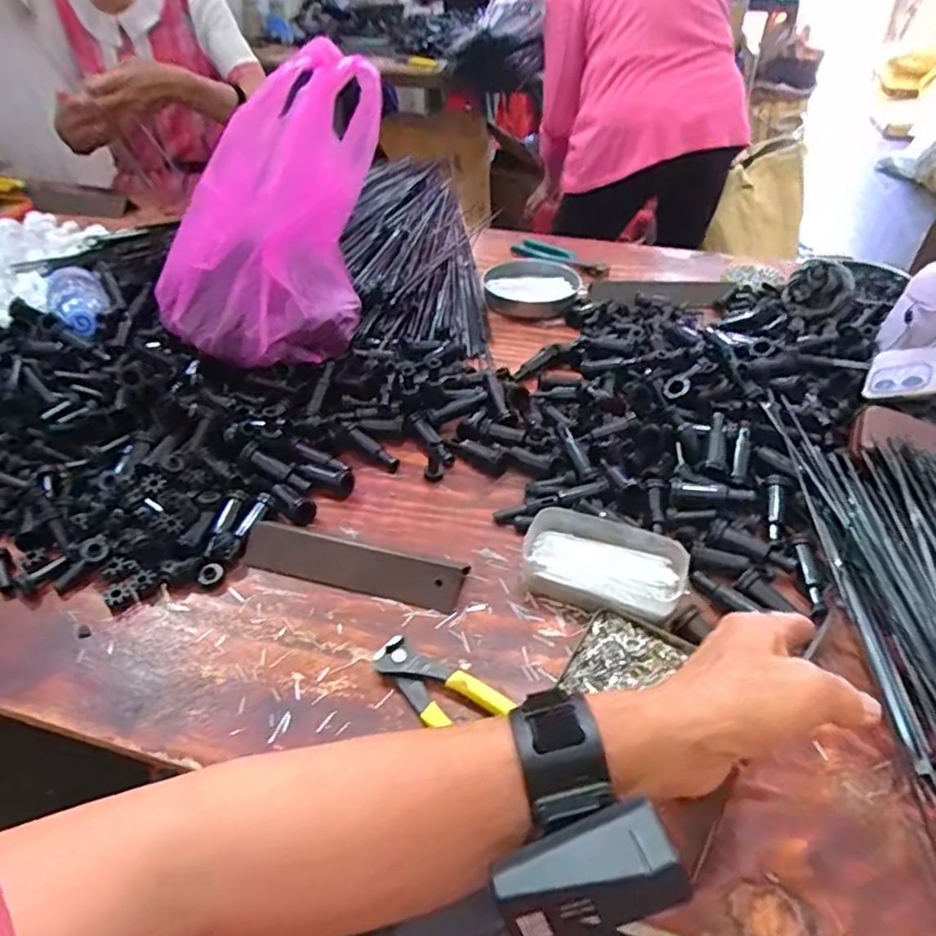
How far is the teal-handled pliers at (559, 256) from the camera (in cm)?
98.2
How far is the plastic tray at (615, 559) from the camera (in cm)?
48.9
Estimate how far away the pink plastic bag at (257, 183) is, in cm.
60.4
